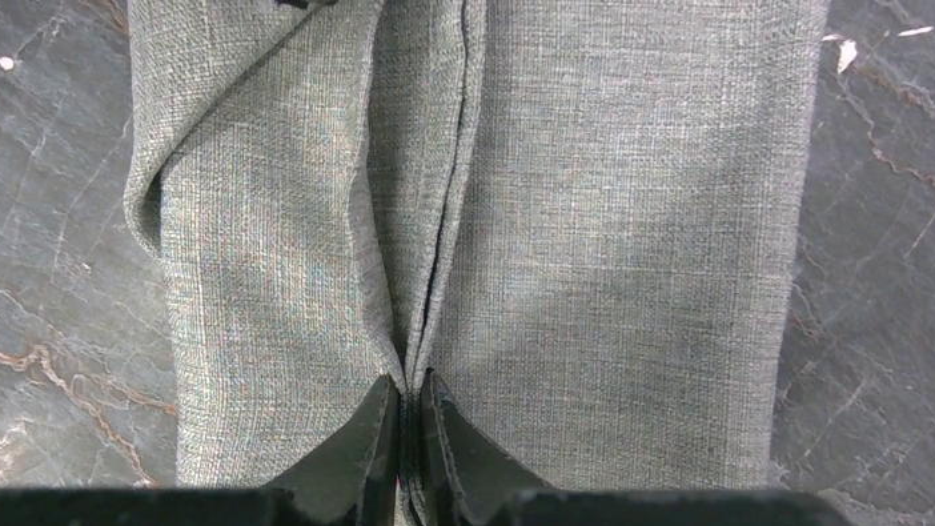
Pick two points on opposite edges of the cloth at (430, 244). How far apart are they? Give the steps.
Physical span ~ 16.5 cm
Opposite edges: (144, 244), (793, 244)
Apparent span = 793 - 144 = 649 px
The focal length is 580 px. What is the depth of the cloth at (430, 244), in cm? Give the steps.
Depth = focal length * physical span / apparent span = 580 * 16.5 / 649 = 14.7 cm
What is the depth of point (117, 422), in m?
0.165
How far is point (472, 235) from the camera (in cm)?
14.7
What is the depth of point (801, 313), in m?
0.155
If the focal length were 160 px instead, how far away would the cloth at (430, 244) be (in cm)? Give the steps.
Depth = focal length * physical span / apparent span = 160 * 16.5 / 649 = 4.1 cm
